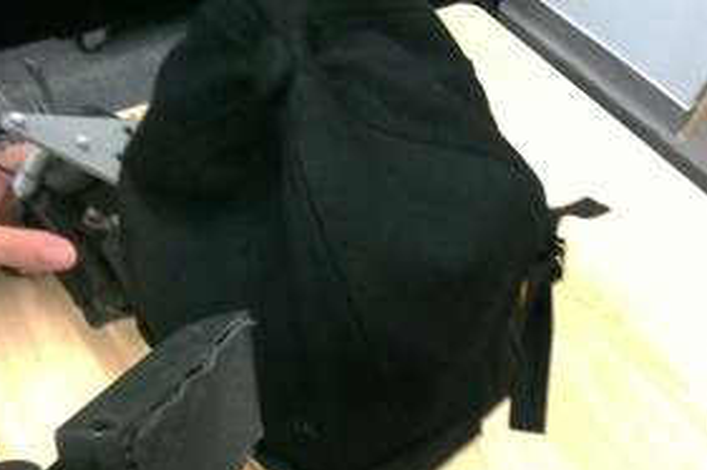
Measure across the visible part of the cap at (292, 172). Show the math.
Actual span ≈ 16.4 cm
Opposite edges: (180, 45), (495, 404)
Span in the image = √((495 − 180)² + (404 − 45)²) = 478 px
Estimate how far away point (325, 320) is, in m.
0.147
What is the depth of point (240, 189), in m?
0.178
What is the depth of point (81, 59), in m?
1.394
